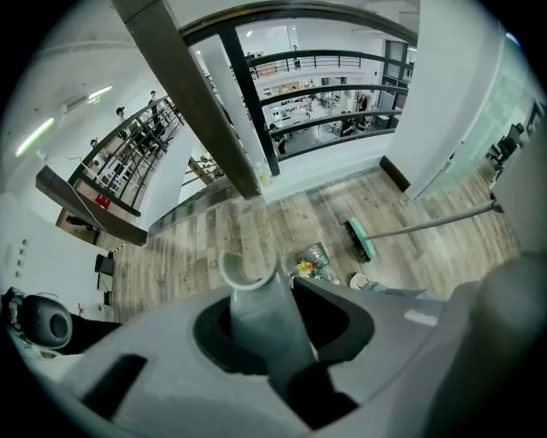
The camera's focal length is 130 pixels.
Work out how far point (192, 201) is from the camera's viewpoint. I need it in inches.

Roughly 44.6 in.

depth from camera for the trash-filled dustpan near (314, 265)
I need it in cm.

Roughly 67.5 cm.

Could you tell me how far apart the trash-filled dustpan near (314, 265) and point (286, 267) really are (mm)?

Roughly 154 mm.

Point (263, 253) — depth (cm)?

Roughly 77.1 cm.

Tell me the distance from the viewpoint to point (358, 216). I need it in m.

Roughly 0.740 m.

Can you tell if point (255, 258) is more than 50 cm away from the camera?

Yes.

